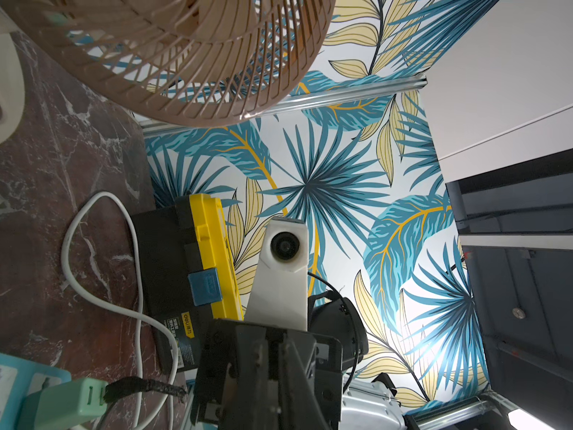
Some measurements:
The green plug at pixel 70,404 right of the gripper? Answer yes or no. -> no
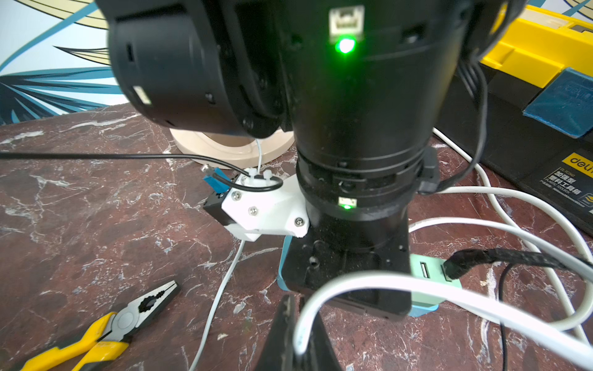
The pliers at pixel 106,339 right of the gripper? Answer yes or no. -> no
